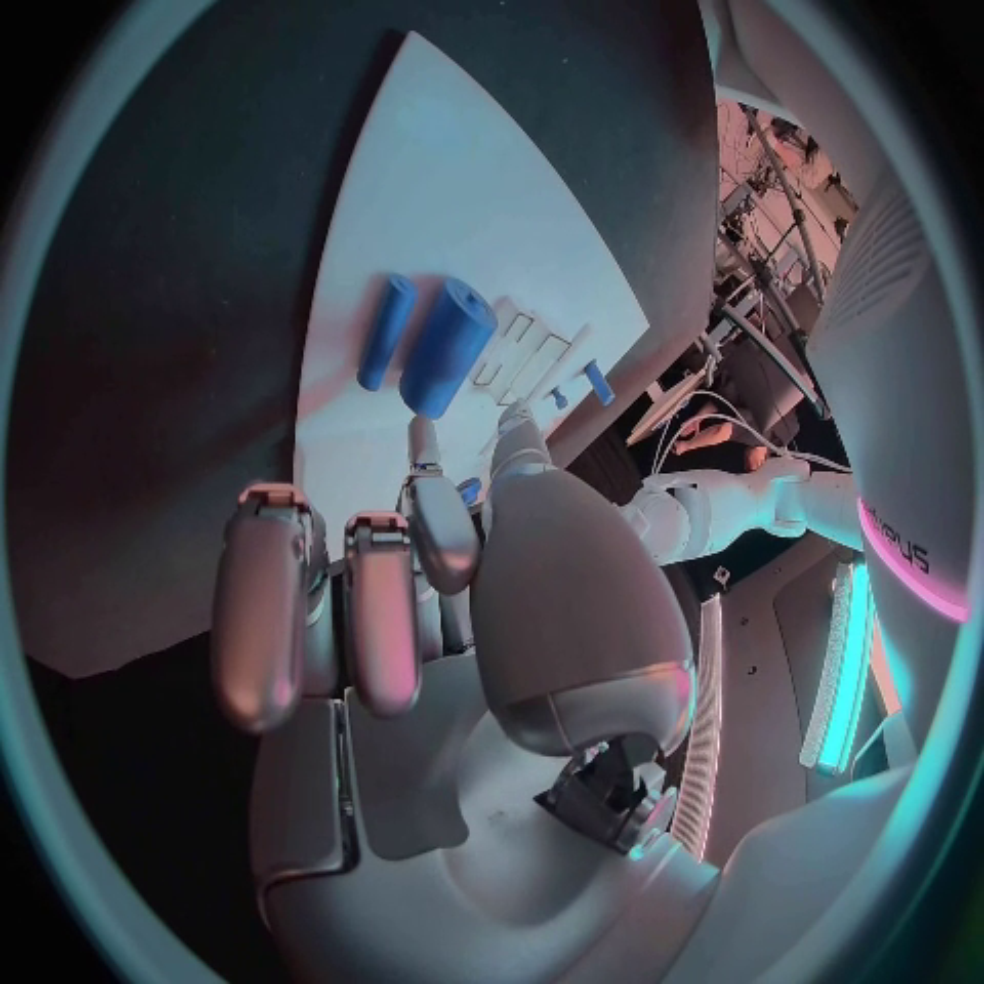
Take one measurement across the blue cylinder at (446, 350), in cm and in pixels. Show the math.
Physical size ≈ 3.0 cm
Opposite edges: (420, 338), (472, 363)
Size in the image = sqrt((472 - 420)^2 + (363 - 338)^2) = 58 px
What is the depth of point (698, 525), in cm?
33.5
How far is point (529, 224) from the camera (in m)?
0.125
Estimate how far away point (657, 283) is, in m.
0.244
